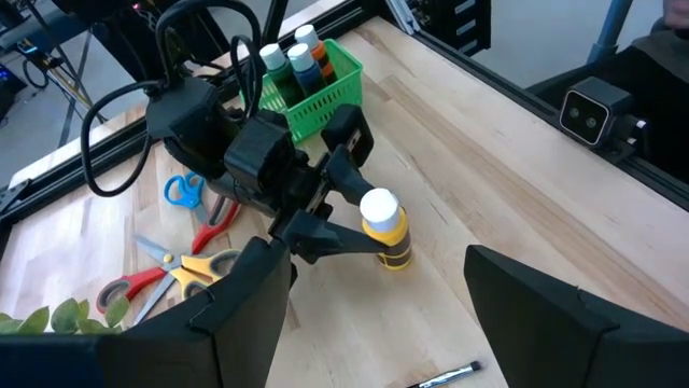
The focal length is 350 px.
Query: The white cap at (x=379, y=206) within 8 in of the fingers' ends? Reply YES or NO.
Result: YES
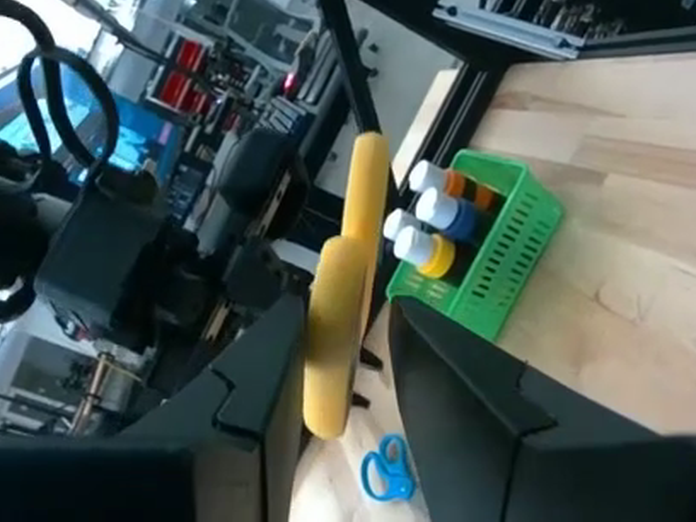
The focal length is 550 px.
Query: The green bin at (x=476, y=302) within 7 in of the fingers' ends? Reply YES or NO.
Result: NO
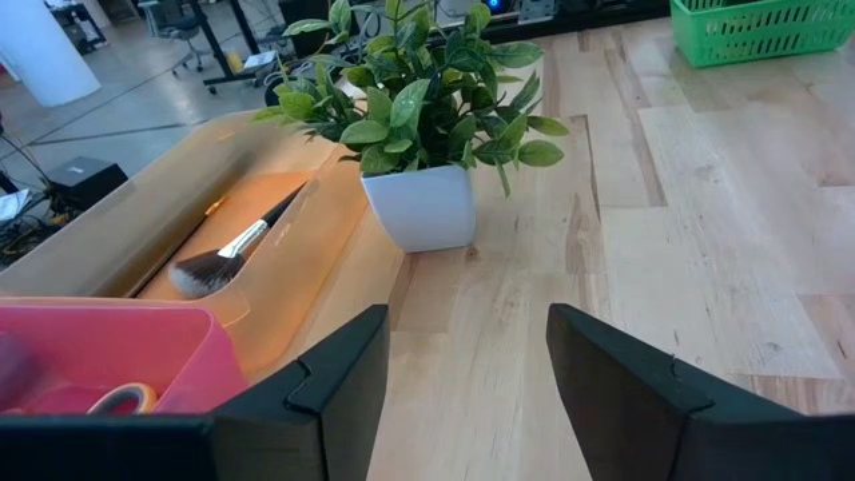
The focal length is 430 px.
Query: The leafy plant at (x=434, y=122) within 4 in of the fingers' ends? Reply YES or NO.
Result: NO
